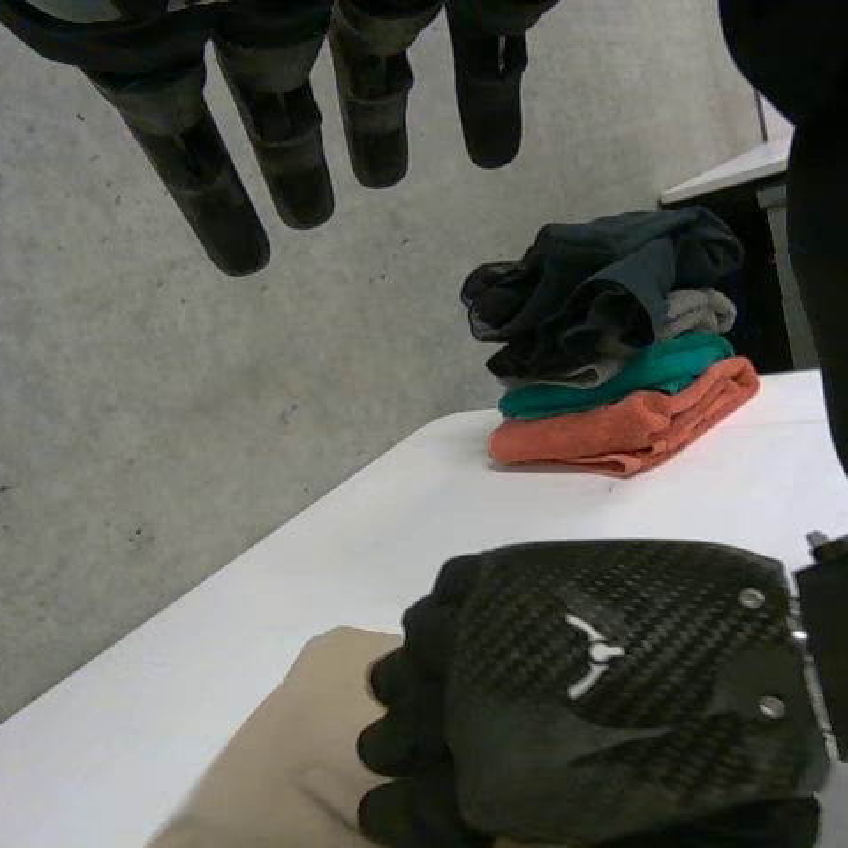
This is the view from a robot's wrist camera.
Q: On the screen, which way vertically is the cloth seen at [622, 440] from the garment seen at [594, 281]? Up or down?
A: down
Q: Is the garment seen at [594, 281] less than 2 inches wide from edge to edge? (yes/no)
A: No.
